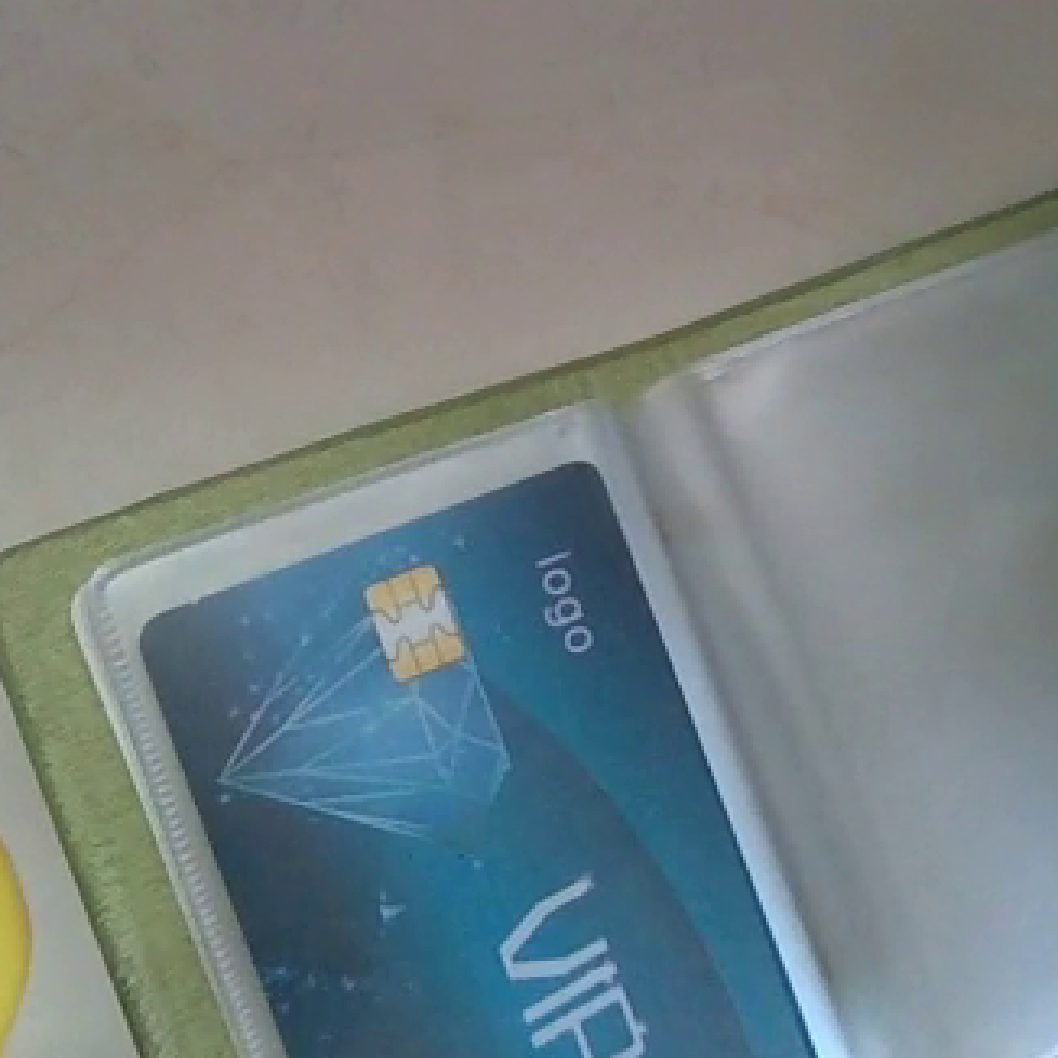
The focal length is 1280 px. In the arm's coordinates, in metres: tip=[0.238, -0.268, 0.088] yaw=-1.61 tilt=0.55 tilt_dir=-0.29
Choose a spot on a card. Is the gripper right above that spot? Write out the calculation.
Card: at (407, 770)
Spot straight below the gripper: (585, 754)
Gap right in the image ≈ -0.020 m
Gap up in the image ≈ -0.001 m
Image right, in the arm's axes = (cos(yaw), sin(yaw)) = (cos(-1.61), sin(-1.61)) = (-0.039, -0.999)
Image up, in the arm's axes = (-sin(yaw), cos(yaw)) = (0.999, -0.039)
Move = gap right × image right + gap up × image up = -0.020 × (-0.039, -0.999) + (-0.001) × (0.999, -0.039) = (0.000, 0.020) m
Target = tip + move = (0.238, -0.268) + (0.000, 0.020) = (0.238, -0.248) m
Distance to move = √(0.000² + 0.020²) = 0.02000 m
Lined up (within 0.02 m)? 0.02000 ≥ 0.02, so no
